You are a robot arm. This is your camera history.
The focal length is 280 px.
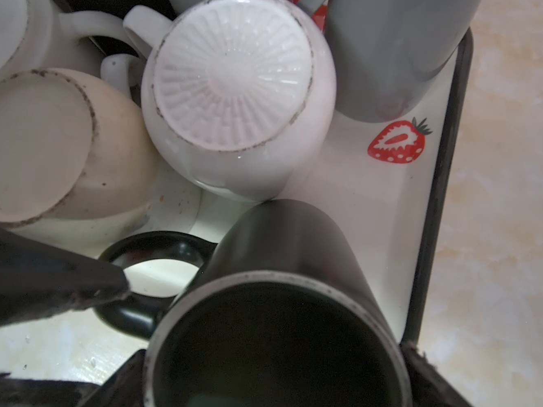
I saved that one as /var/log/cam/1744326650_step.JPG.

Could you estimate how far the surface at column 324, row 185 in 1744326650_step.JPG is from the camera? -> 19.9 centimeters.
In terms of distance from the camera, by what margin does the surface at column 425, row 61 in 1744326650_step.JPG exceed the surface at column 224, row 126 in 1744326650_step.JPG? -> 3.0 centimeters.
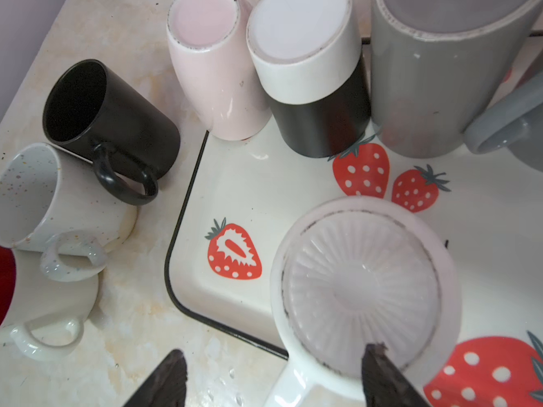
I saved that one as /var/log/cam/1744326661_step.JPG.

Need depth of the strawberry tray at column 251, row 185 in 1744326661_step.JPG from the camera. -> 26.9 centimeters.
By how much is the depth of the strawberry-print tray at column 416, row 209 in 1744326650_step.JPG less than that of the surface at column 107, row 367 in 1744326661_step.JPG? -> 8.9 centimeters.
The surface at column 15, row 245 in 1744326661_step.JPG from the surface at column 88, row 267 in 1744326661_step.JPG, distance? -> 5.5 centimeters.
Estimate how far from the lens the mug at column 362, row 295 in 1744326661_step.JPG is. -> 13.0 centimeters.
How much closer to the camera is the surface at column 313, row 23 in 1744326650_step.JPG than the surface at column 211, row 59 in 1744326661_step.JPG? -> 6.5 centimeters.
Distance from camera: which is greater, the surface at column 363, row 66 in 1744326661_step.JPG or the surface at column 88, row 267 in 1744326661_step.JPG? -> The surface at column 88, row 267 in 1744326661_step.JPG.
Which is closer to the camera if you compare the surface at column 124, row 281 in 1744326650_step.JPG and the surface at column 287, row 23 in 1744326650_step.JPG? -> The surface at column 124, row 281 in 1744326650_step.JPG.
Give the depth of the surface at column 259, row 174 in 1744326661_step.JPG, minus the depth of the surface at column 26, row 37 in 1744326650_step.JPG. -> 12.3 centimeters.
